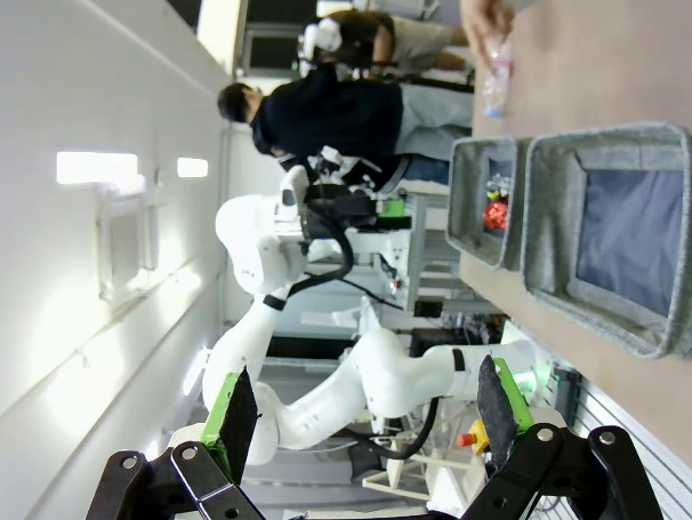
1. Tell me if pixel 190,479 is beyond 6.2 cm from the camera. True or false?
True
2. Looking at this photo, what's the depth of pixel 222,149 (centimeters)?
577
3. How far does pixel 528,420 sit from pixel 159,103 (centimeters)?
394
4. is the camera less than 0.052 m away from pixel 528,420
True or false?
False
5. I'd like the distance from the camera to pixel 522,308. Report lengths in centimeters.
71
